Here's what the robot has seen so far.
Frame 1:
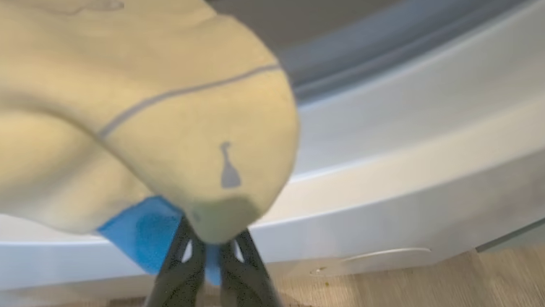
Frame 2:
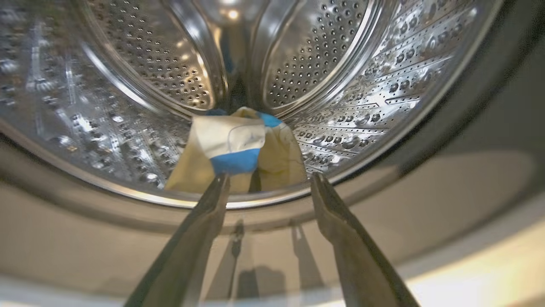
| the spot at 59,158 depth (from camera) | 0.149m |
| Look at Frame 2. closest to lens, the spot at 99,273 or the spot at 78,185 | The spot at 99,273 |
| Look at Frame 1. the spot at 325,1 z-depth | 0.119m |
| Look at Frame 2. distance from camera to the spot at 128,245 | 0.136m |
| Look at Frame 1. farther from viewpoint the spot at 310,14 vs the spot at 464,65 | The spot at 464,65 |
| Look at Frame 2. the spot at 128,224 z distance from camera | 0.149m |
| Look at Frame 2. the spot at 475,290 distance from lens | 0.129m |
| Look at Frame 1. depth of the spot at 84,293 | 0.285m |
